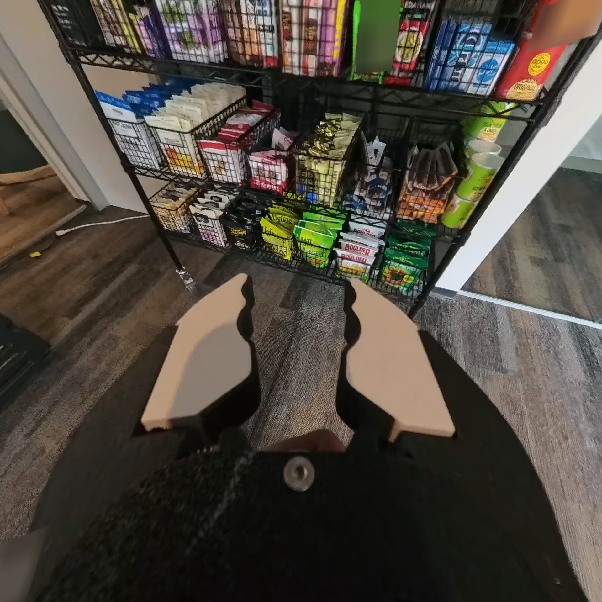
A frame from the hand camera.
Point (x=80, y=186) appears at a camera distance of 1.800 metres.
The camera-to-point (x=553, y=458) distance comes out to 1.017 metres.
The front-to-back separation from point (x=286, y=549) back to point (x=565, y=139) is 0.801 metres.
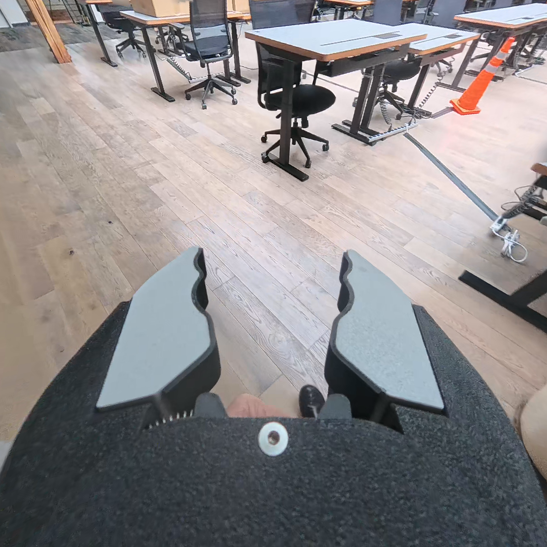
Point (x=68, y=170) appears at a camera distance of 2.164 metres.
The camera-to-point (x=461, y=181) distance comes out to 2.142 metres.
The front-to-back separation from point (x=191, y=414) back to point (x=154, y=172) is 2.092 metres.
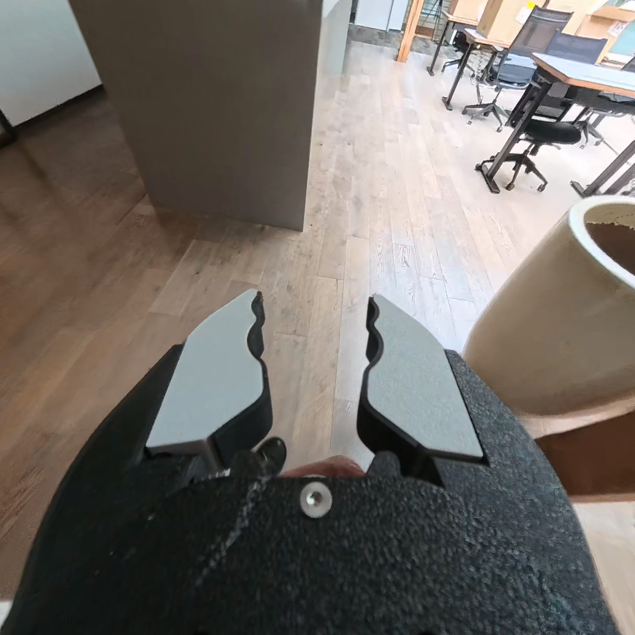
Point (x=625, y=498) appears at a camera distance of 0.735 metres.
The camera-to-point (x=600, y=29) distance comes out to 3.213 metres.
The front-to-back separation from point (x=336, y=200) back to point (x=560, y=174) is 0.875 metres.
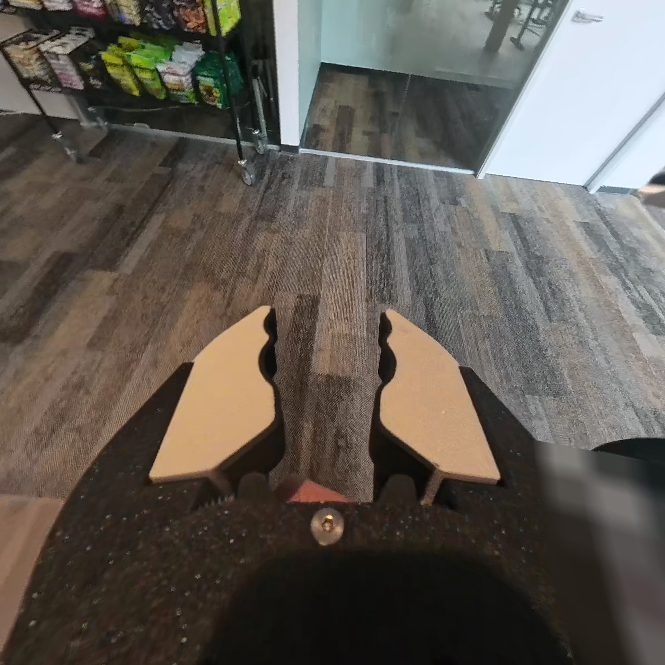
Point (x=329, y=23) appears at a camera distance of 2.981 metres.
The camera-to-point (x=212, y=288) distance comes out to 1.479 metres.
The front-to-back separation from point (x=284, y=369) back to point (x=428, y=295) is 0.312 metres.
